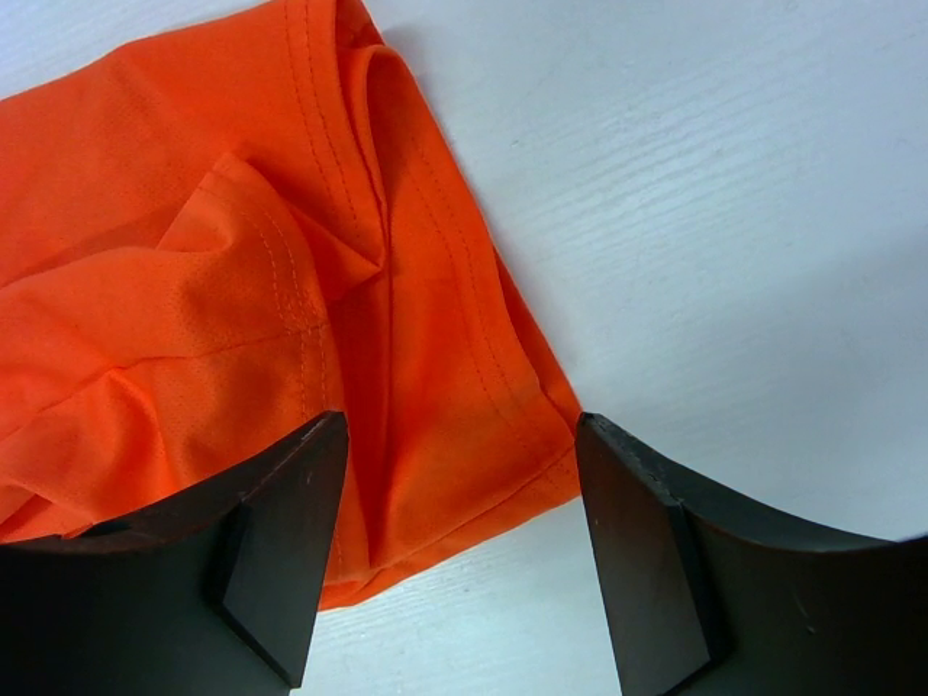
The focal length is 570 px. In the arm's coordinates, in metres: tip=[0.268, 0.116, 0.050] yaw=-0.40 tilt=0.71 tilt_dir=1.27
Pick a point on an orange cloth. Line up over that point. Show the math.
Orange cloth: at (247, 247)
Going straight down, the gripper lands at: (472, 388)
Error right in the image: about -0.061 m
Error up in the image: about 0.047 m
Image right, in the arm's axes = (cos(yaw), sin(yaw)) = (cos(-0.40), sin(-0.40)) = (0.921, -0.389)
Image up, in the arm's axes = (-sin(yaw), cos(yaw)) = (0.389, 0.921)
Move = error right * image right + error up * image up = -0.061 * (0.921, -0.389) + 0.047 * (0.389, 0.921) = (-0.038, 0.067) m
New position = tip + move = (0.268, 0.116) + (-0.038, 0.067) = (0.230, 0.183) m
Distance to move = sqrt((-0.038)^2 + 0.067^2) = 0.077 m
Already lined up (within 0.02 m)? 0.077 >= 0.02, so no
